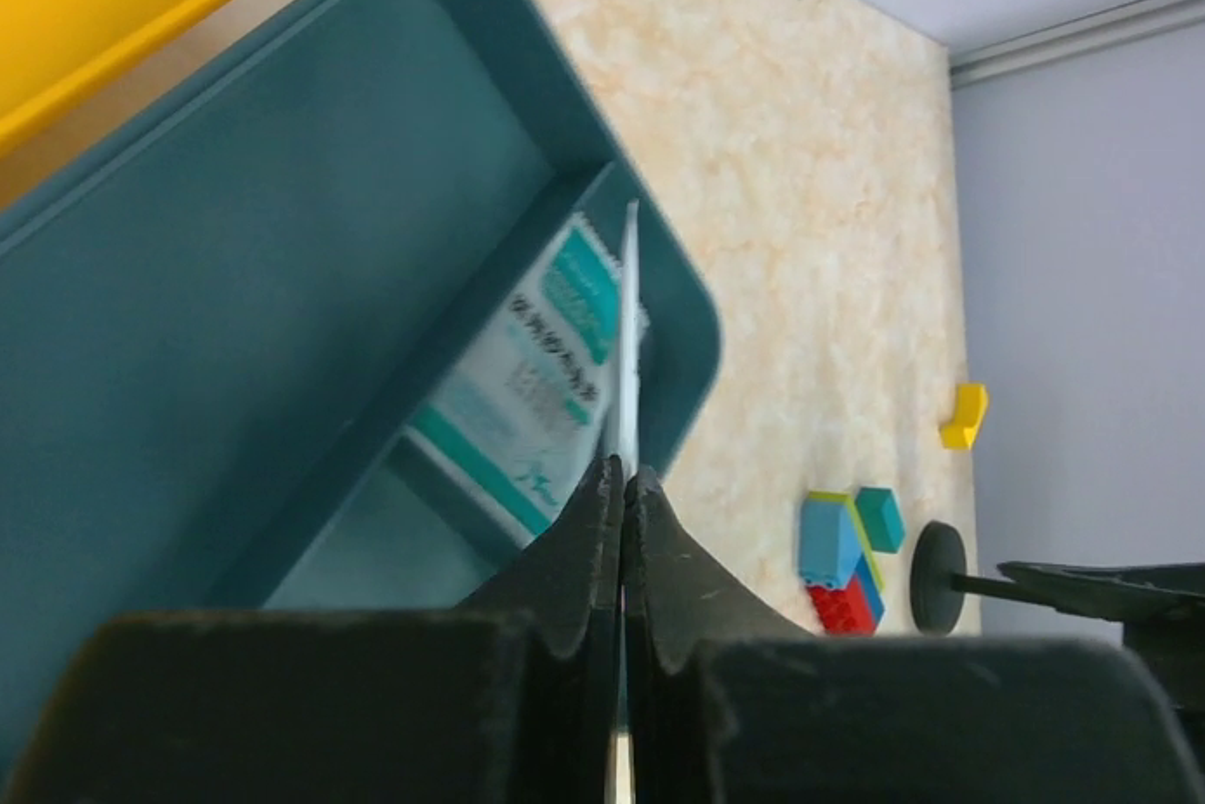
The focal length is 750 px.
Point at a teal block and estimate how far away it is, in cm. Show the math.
Pixel: (875, 500)
Opposite edges: (870, 487), (892, 553)
Size in the image = sqrt((892 - 870)**2 + (553 - 487)**2) = 70 px
Actual size ~ 5.8 cm
Distance from the camera = focal length * actual size / size in the image = 750 * 5.8 / 70 = 62.1 cm
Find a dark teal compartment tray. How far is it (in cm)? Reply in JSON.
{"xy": [160, 362], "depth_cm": 15.3}
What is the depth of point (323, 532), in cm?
15.5
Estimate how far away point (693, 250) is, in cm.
45.7
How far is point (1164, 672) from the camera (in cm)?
33.1
